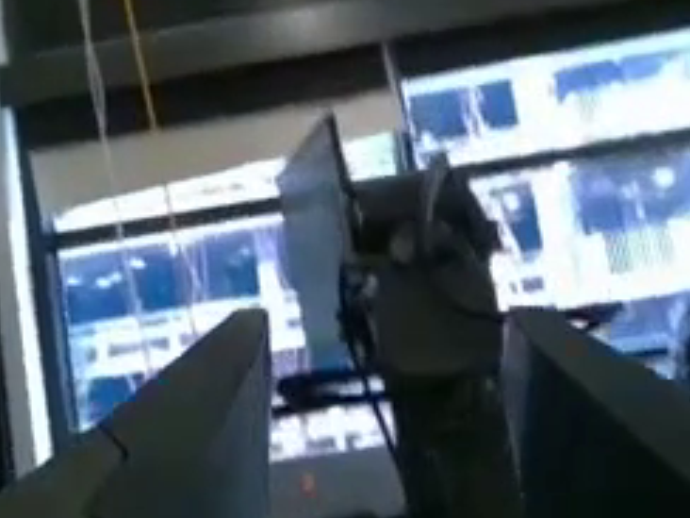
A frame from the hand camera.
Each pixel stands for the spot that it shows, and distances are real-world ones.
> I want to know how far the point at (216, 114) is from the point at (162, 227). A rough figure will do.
0.5 m
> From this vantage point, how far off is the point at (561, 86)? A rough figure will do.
3.8 m
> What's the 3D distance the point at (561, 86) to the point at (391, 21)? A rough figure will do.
0.8 m
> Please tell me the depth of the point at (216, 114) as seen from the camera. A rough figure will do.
3.8 m
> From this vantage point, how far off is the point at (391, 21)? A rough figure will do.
3.7 m
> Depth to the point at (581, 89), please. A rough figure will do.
3.8 m
